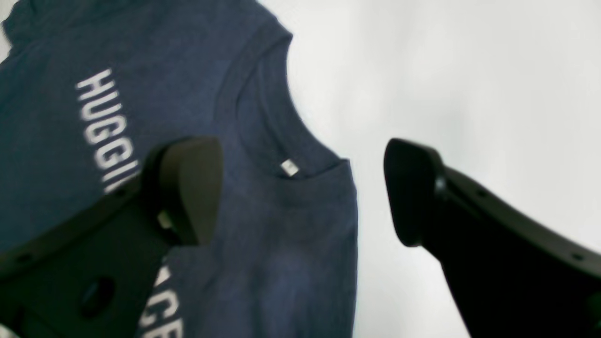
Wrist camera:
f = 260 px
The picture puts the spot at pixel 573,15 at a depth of 21 cm.
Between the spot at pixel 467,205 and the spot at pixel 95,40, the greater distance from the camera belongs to the spot at pixel 95,40.
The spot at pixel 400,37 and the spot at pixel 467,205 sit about 21 cm from each other.
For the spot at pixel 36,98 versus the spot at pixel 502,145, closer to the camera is the spot at pixel 502,145.
